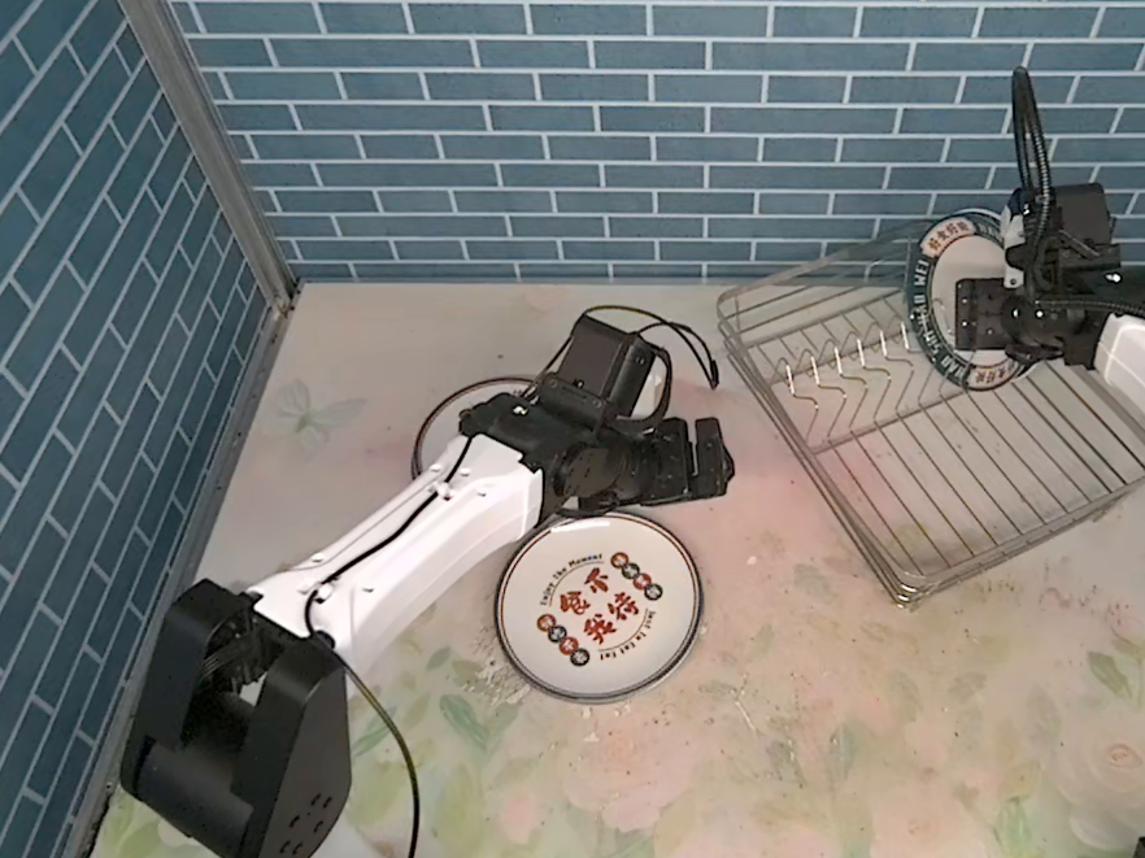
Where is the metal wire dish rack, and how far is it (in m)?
(934, 474), 1.032 m
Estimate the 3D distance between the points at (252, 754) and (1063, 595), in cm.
77.5
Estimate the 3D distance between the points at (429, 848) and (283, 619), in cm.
45.3
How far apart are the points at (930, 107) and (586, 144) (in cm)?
39.1
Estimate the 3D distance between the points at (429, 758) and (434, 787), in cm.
2.5
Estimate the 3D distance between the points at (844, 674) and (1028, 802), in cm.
19.0
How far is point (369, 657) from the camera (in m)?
0.493
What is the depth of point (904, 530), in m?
0.998
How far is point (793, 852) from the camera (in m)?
0.810
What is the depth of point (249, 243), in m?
1.194
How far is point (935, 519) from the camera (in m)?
1.003
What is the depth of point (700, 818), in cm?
82.5
